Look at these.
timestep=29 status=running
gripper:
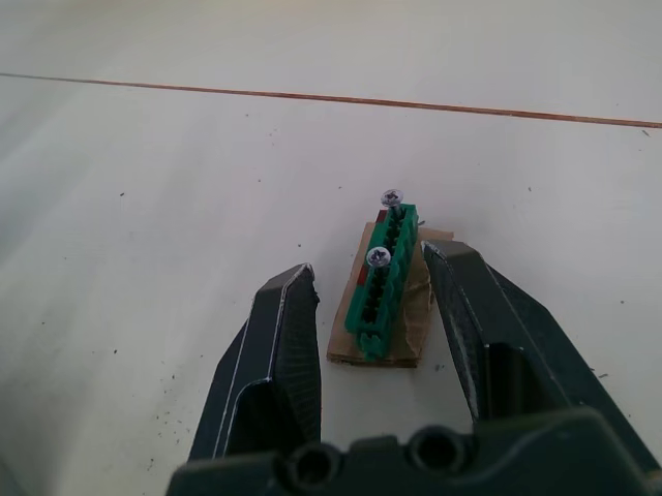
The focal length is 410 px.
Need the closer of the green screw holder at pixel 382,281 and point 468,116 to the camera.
The green screw holder at pixel 382,281
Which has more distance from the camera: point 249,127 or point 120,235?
Point 249,127
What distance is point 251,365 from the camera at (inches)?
Around 2.6 inches
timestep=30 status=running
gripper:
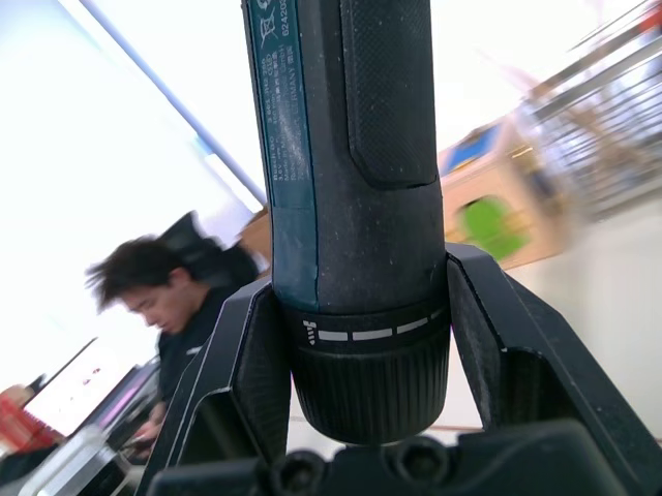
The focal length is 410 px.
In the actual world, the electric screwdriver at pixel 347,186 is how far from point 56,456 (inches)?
Around 9.6 inches
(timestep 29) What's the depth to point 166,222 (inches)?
Around 6.0 inches
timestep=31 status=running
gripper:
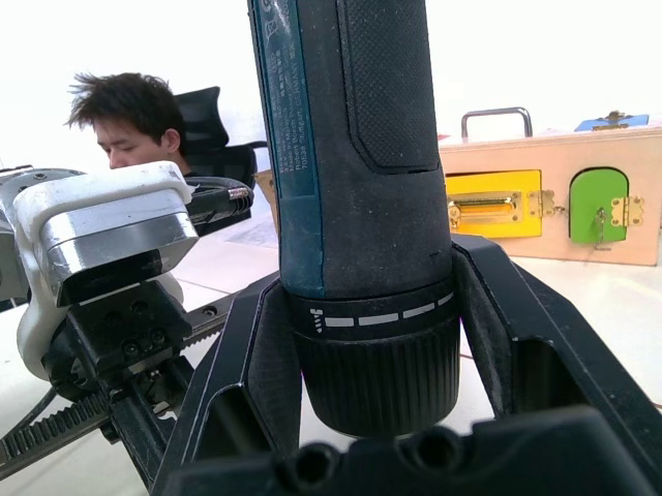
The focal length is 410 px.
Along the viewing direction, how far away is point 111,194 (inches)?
Around 4.2 inches
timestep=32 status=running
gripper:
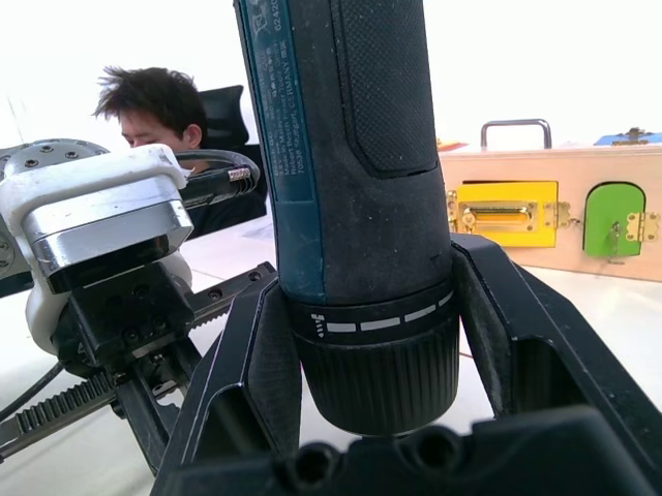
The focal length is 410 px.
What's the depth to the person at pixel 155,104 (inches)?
Around 36.0 inches
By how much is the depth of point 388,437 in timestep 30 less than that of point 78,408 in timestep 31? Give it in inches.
2.1 inches
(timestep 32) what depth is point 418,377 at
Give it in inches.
Around 3.3 inches
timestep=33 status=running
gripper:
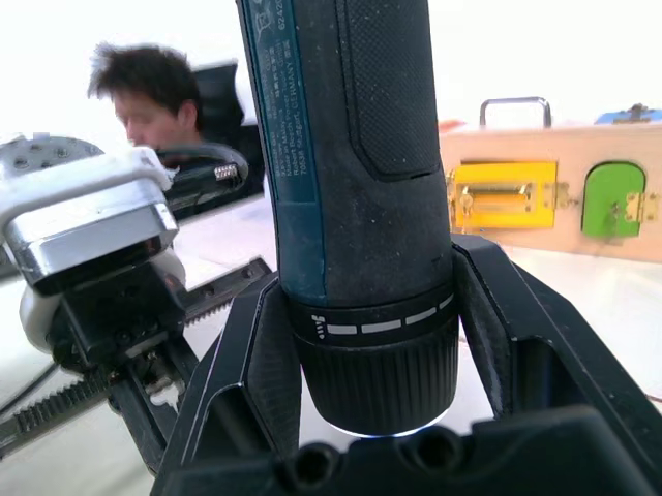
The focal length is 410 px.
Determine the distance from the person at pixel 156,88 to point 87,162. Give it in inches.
Around 35.7 inches
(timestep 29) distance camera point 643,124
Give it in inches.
Around 5.8 inches
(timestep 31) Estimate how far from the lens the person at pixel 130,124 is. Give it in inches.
Around 35.3 inches
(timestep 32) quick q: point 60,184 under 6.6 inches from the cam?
Yes
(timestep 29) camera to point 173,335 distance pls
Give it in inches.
Around 4.9 inches
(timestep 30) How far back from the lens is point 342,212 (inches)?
Around 2.8 inches
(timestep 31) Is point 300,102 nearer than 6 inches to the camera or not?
Yes
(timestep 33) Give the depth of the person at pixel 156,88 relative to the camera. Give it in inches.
Around 35.1 inches
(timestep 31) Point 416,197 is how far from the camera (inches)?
Around 3.1 inches
